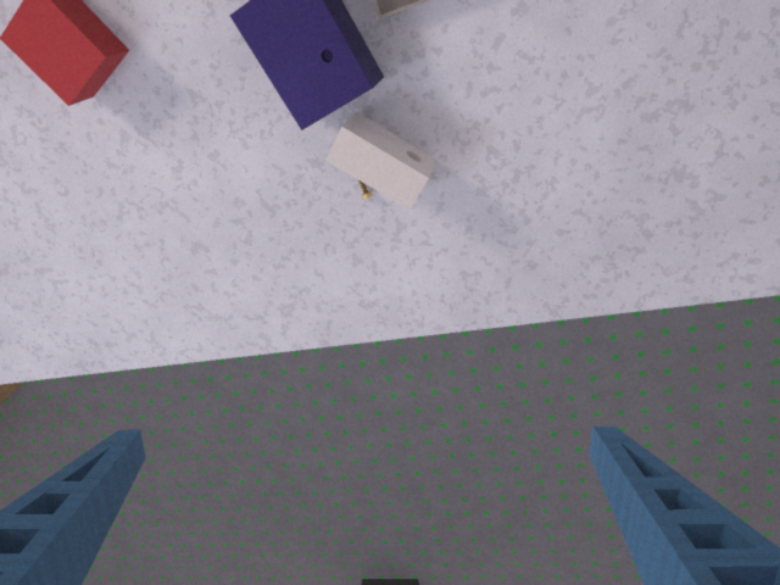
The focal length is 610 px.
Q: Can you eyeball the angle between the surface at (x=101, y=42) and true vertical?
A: around 1°
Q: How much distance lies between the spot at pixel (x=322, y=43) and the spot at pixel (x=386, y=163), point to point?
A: around 8.0 cm
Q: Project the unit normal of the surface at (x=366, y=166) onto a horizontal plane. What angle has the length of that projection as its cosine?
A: around 90°
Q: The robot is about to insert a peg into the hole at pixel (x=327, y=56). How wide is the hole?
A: around 0.7 cm
